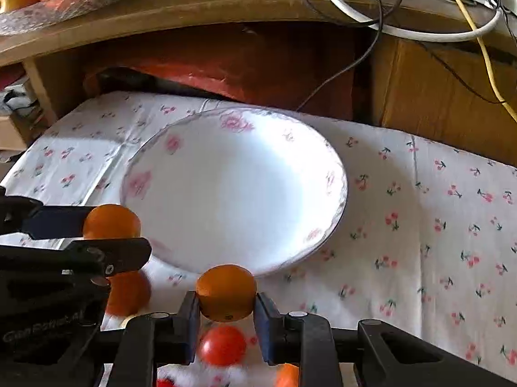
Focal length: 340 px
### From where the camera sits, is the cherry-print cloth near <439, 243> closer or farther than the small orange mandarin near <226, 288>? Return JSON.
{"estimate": "farther"}

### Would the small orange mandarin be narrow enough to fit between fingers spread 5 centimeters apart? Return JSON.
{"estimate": true}

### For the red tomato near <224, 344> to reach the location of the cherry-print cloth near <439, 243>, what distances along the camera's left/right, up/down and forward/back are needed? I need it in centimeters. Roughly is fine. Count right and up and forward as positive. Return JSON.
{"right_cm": 18, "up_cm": 6, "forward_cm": 4}

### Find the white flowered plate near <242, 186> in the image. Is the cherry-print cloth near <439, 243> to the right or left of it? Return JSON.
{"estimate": "right"}

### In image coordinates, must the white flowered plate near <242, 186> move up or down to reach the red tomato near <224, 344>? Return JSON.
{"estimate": "down"}

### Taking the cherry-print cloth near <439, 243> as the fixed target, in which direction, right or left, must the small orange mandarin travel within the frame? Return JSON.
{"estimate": "right"}

